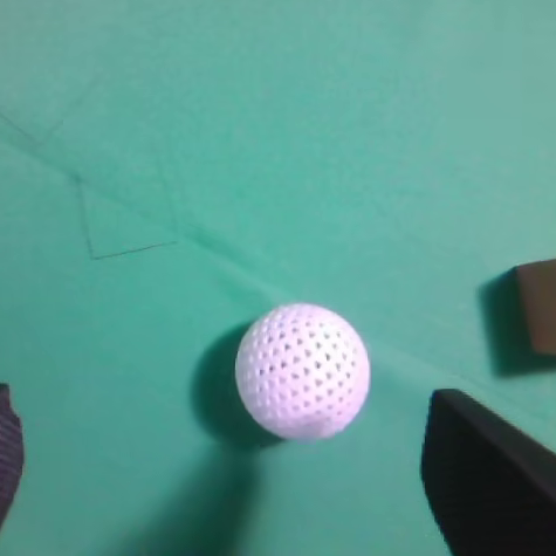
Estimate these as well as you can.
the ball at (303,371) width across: 4.2 cm
